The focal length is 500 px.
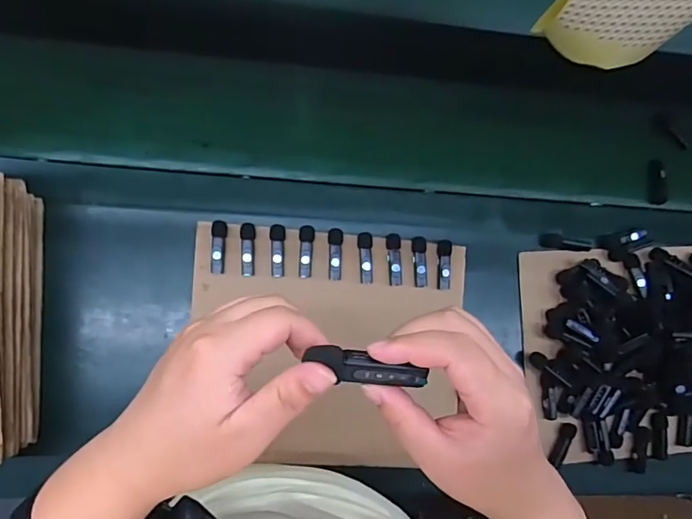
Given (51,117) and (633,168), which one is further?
(633,168)

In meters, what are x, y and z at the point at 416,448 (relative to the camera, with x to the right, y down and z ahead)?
(0.037, 0.099, 0.253)

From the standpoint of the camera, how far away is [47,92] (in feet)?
2.19

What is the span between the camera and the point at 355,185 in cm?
68.5

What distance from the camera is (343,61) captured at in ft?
2.66

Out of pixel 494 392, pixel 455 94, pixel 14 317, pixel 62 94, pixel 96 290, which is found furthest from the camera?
pixel 455 94

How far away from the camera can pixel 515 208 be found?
2.349 feet

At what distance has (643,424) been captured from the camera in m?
0.67

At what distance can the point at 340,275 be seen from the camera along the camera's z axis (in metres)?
0.65

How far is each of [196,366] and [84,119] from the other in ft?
1.96

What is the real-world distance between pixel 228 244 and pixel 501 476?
1.546ft

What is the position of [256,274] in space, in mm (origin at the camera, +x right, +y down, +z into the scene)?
(-114, 21, 636)

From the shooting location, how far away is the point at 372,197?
2.241 feet

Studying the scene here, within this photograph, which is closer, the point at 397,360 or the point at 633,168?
the point at 397,360

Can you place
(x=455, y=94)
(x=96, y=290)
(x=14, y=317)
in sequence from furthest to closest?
(x=455, y=94) → (x=96, y=290) → (x=14, y=317)

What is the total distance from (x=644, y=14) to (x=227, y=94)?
577 millimetres

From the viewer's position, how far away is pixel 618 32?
0.37 m

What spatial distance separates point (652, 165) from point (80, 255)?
814mm

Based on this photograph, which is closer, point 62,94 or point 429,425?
point 429,425

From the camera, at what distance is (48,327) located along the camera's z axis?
60.5 cm

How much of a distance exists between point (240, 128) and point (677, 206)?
0.67m

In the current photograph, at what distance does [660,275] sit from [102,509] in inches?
29.18

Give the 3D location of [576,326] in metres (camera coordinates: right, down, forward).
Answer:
(0.302, 0.090, 0.658)
